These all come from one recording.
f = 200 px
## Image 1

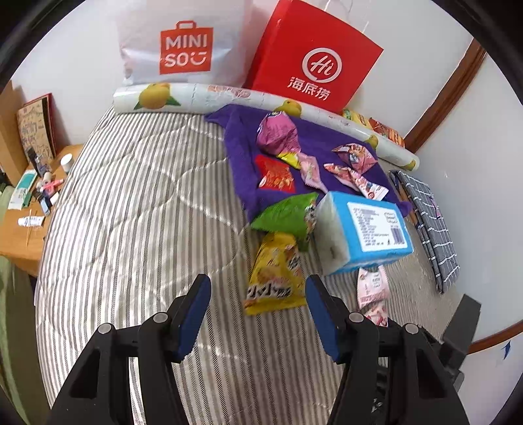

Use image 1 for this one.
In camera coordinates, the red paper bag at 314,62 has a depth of 0.28 m.
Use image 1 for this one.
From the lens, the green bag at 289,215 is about 0.20 m away.
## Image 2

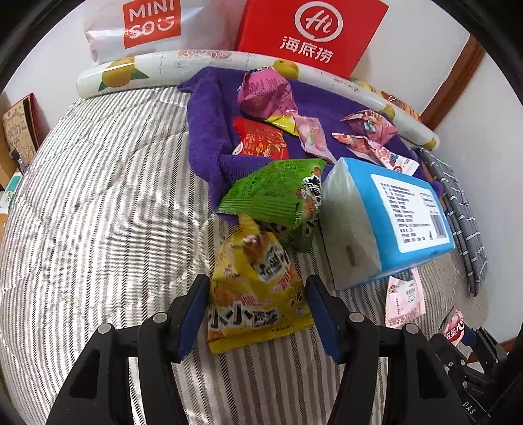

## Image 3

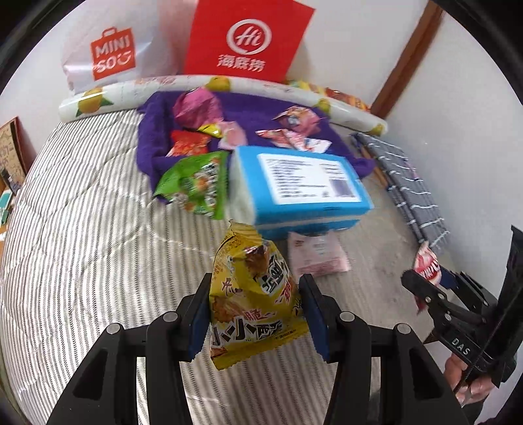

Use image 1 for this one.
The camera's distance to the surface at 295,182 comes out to 0.29 m.
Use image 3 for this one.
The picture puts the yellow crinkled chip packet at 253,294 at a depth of 0.09 m.
